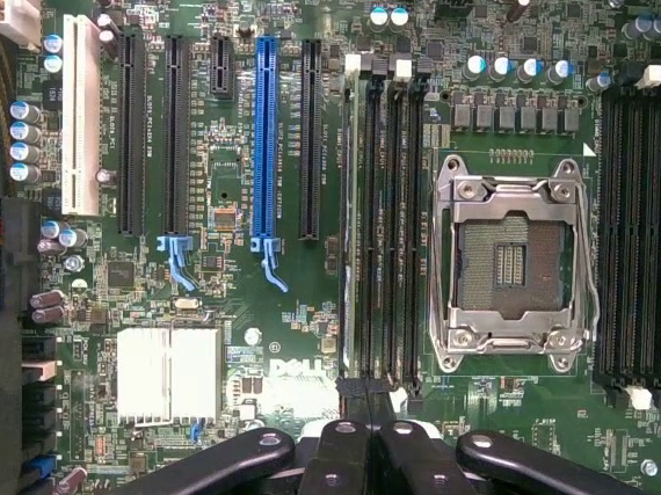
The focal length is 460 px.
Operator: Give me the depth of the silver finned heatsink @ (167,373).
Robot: Its depth is about 20.7 cm.
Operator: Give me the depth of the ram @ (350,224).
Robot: Its depth is about 21.2 cm.
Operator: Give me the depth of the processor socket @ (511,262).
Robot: Its depth is about 21.5 cm.
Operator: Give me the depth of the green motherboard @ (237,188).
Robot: Its depth is about 21.6 cm.
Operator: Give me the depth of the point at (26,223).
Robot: Its depth is about 20.3 cm.
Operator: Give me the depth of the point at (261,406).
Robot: Its depth is about 21.8 cm.
